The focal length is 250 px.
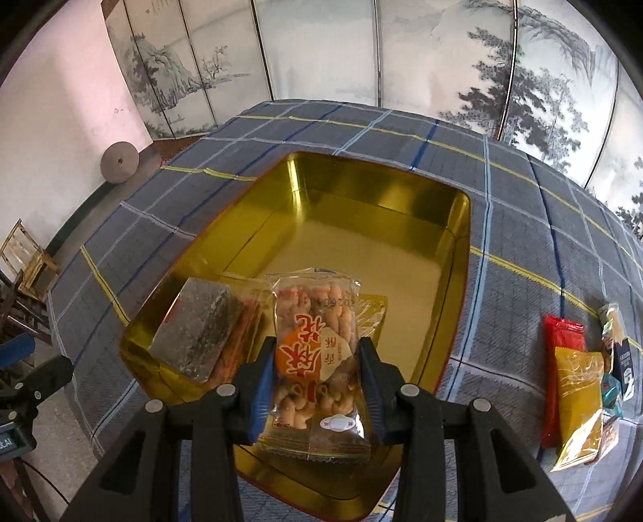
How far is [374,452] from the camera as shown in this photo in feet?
0.381

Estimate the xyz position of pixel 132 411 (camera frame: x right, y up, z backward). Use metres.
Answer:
(-0.149, -0.108, -0.136)

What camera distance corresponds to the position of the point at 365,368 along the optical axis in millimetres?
95

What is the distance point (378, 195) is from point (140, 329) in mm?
229

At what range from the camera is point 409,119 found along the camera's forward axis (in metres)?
0.387

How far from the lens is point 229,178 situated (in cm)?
30.1

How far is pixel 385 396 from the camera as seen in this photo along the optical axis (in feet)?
0.243

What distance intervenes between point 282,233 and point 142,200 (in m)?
0.278

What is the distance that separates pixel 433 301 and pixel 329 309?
3.92 inches

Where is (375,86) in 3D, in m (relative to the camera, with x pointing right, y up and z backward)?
(0.233, 0.754, -0.740)

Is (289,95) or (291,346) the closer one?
(291,346)

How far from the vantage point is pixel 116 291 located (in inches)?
8.26

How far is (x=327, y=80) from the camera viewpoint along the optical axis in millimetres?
786

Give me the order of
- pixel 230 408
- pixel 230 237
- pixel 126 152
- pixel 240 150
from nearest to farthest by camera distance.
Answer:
pixel 230 408
pixel 230 237
pixel 240 150
pixel 126 152

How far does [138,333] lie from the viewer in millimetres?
133

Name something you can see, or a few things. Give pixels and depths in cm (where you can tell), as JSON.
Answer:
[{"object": "blue plaid counter", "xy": [515, 249], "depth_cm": 19.0}, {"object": "gold rectangular tin", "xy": [458, 257]}]

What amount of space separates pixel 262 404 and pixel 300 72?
1.161 m

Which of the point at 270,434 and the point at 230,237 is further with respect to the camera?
the point at 230,237
